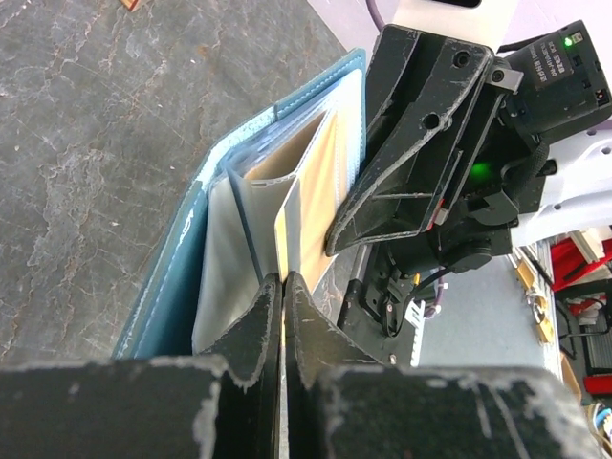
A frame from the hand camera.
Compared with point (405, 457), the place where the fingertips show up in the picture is higher.
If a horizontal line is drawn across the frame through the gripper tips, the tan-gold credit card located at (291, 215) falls above it.
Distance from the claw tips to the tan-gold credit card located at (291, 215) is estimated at 2.8 centimeters.
